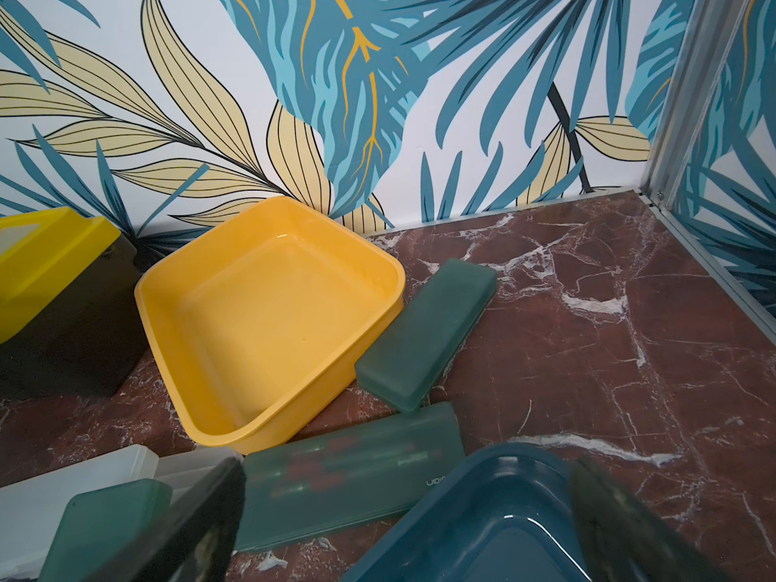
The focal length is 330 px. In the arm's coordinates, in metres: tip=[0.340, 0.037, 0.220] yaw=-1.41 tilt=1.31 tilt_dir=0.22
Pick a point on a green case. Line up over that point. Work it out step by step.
Green case: at (350, 479)
Where the gripper would land: below the picture
Offset right in the picture: about -0.082 m
Offset up in the picture: about 0.066 m
Picture right, in the arm's axes = (cos(yaw), sin(yaw)) = (cos(-1.41), sin(-1.41)) = (0.160, -0.987)
Picture up, in the arm's axes = (-sin(yaw), cos(yaw)) = (0.987, 0.160)
Move = offset right * picture right + offset up * picture up = -0.082 * (0.160, -0.987) + 0.066 * (0.987, 0.160) = (0.052, 0.091) m
Target = tip + move = (0.340, 0.037) + (0.052, 0.091) = (0.392, 0.128) m
Distance to move = sqrt(0.052^2 + 0.091^2) = 0.105 m
Lined up to begin with (within 0.02 m)? 0.105 >= 0.02, so no
